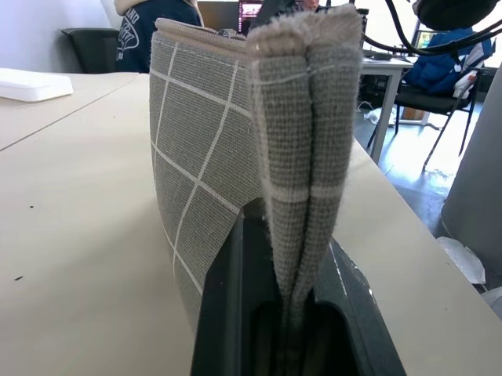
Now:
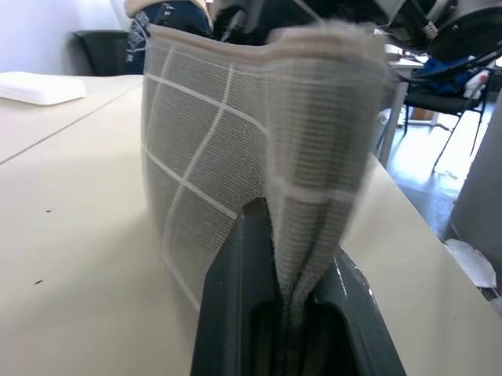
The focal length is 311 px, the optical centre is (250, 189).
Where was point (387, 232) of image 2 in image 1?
[378, 225]
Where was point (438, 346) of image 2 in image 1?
[427, 337]
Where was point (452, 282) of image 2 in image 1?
[441, 274]
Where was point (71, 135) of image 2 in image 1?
[58, 132]
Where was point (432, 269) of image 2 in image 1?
[422, 262]
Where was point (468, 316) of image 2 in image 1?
[458, 306]
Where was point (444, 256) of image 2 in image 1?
[434, 249]
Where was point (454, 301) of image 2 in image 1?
[444, 292]
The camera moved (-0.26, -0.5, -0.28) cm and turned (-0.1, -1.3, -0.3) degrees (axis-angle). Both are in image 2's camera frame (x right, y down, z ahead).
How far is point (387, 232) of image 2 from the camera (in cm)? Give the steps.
In image 1: (378, 225)
Lens distortion: small
Without the rotation = (378, 225) rotated by (0.1, 1.3, 0.3) degrees = (386, 225)
Shift in y = 225 - 232 = -7 px, too small to triangulate
Depth ≈ 24.3 cm
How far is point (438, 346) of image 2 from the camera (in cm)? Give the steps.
In image 1: (427, 337)
Lens distortion: small
Without the rotation = (427, 337) rotated by (0.1, 1.3, 0.3) degrees = (436, 339)
Shift in y = 339 - 346 = -7 px, too small to triangulate
Depth ≈ 15.9 cm
